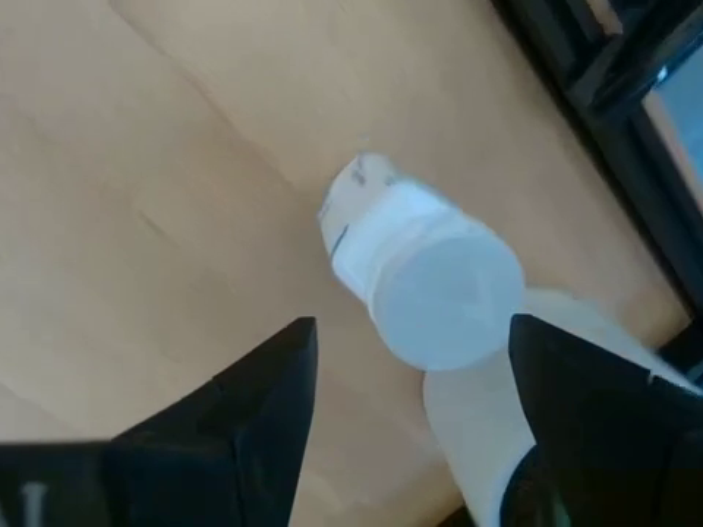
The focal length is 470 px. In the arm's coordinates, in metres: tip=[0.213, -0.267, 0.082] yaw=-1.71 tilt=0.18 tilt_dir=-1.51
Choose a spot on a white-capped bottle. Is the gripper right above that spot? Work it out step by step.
White-capped bottle: pixel (421, 278)
Going straight down, the gripper lands at: (415, 342)
Gap right in the image ≈ -0.002 m
Gap up in the image ≈ 0.019 m
Image right, in the arm's axes = (cos(yaw), sin(yaw)) = (cos(-1.71), sin(-1.71)) = (-0.139, -0.990)
Image up, in the arm's axes = (-sin(yaw), cos(yaw)) = (0.990, -0.139)
Move = gap right * image right + gap up * image up = -0.002 * (-0.139, -0.990) + 0.019 * (0.990, -0.139) = (0.019, -0.001) m
Target = tip + move = (0.213, -0.267) + (0.019, -0.001) = (0.232, -0.268) m
Length of the move = sqrt(0.019^2 + (-0.001)^2) = 0.019 m
Lined up (within 0.02 m)? 0.019 < 0.02, so yes
